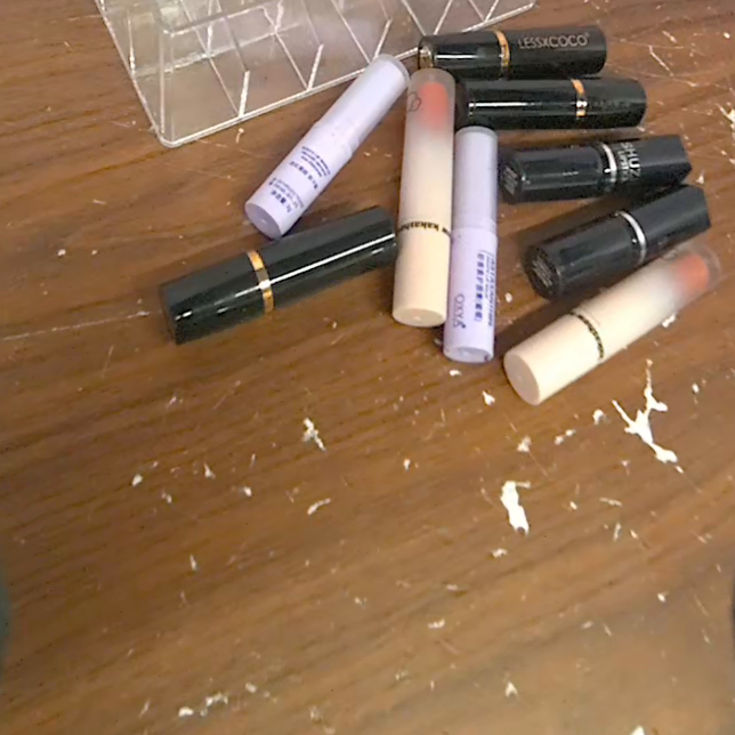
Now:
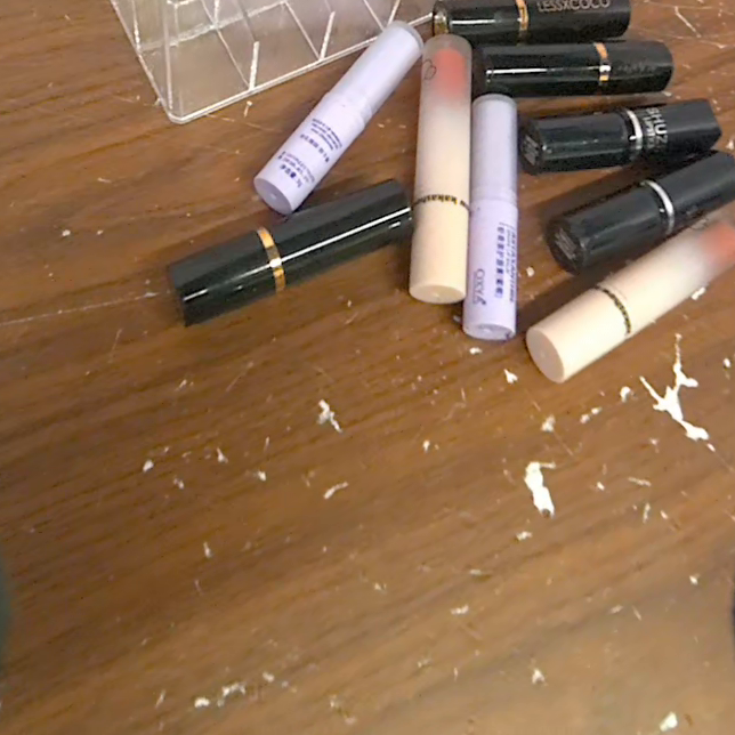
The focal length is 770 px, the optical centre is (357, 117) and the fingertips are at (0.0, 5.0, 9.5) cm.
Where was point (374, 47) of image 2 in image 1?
[362, 79]
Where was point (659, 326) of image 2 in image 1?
[630, 352]
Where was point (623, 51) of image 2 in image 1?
[600, 88]
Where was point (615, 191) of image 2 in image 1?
[591, 221]
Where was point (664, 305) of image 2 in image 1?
[636, 331]
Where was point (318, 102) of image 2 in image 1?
[308, 130]
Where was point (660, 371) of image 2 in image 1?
[631, 395]
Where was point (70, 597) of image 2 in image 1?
[59, 607]
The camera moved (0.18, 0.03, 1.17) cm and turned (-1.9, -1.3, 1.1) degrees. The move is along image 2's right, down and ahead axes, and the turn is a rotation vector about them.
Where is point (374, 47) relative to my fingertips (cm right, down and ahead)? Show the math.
In image 1: (362, 79)
Lens distortion: small
Corrected for the turn = (362, 79) rotated by (1.9, 1.3, -1.1) degrees = (379, 53)
Shift in y = 53 − 47 = 6 px, too small to triangulate
Depth by eye ≈ 28.7 cm
Right of the camera = (x − centre x) × depth ÷ focal length = (374 − 357) × 28.7 ÷ 770 = 0.6 cm
Down from the camera = (y − centre y) × depth ÷ focal length = (47 − 117) × 28.7 ÷ 770 = -2.6 cm
Offset = (right, down, depth) − fingertips = (0.6, -2.6, 28.7) − (0.0, 5.0, 9.5) = (0.6, -7.6, 19.2) cm
Between the fingers? no
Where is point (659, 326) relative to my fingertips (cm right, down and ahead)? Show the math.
In image 1: (630, 352)
Lens distortion: small
Corrected for the turn = (630, 352) rotated by (1.9, 1.3, -1.1) degrees = (651, 321)
Shift in x = 651 − 659 = -8 px, too small to triangulate
Depth by eye ≈ 27.5 cm
Right of the camera ≈ 10.7 cm
Down from the camera ≈ 6.9 cm
Offset = (right, down, depth) − fingertips = (10.7, 6.9, 27.5) − (0.0, 5.0, 9.5) = (10.7, 1.9, 18.0) cm
Between the fingers? no
